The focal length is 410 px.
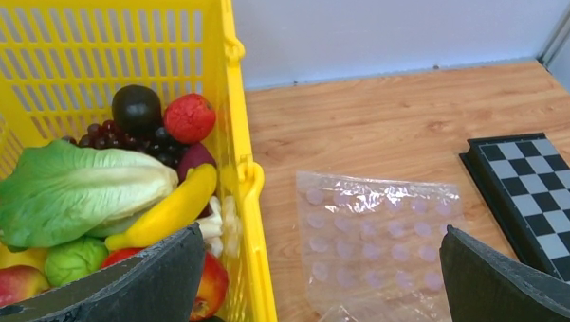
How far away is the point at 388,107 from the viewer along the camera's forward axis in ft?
2.48

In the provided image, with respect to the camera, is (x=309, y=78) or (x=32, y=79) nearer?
(x=32, y=79)

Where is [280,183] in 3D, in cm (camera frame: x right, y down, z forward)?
(-0.6, 3.4, 62.0)

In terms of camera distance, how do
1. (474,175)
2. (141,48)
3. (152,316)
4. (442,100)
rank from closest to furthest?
(152,316) → (141,48) → (474,175) → (442,100)

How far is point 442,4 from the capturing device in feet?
2.48

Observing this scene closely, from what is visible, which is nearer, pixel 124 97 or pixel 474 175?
pixel 124 97

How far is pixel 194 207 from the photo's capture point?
0.47 m

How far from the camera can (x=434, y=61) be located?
2.815ft

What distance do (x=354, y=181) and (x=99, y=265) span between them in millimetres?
363

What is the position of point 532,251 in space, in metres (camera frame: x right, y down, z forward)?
(0.344, 0.125, 0.529)

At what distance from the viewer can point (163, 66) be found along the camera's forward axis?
1.874 feet

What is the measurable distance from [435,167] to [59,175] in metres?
0.53

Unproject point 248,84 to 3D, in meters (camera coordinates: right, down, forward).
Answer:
(-0.064, -0.139, 0.775)

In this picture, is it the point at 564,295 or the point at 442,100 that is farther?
the point at 442,100

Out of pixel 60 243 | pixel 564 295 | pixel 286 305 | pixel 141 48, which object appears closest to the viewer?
pixel 564 295

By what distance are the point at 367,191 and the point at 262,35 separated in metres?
0.32

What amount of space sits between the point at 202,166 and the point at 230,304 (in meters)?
0.19

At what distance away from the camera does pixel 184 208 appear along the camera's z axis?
1.484 feet

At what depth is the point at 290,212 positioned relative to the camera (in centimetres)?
58.5

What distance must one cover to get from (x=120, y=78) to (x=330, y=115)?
0.34 m

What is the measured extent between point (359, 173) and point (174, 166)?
0.28 m

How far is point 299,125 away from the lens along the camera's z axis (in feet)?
2.31

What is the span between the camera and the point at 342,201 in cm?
60.4
